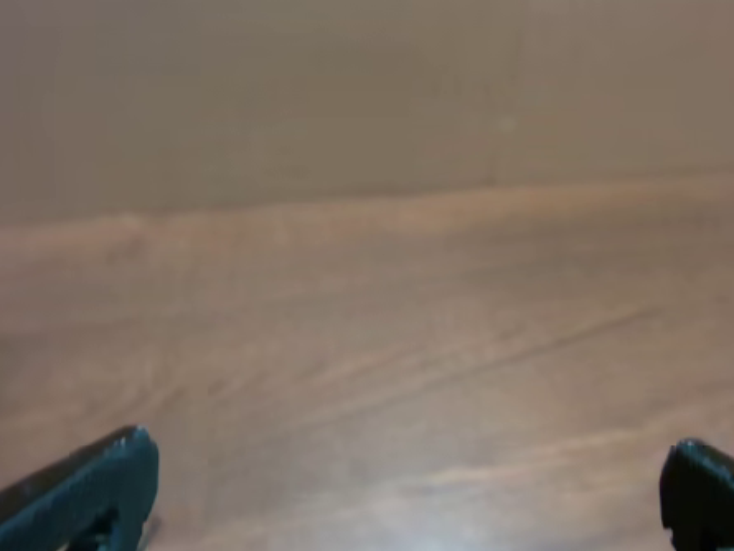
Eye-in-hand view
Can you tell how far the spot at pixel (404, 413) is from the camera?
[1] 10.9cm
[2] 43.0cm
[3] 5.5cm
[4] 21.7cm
2
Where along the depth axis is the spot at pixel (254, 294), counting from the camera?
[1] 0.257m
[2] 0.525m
2
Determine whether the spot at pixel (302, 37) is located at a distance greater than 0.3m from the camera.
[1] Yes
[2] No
1
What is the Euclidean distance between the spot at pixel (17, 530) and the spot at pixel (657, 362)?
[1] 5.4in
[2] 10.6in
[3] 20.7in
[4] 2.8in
3
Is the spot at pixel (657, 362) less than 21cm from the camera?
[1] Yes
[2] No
2
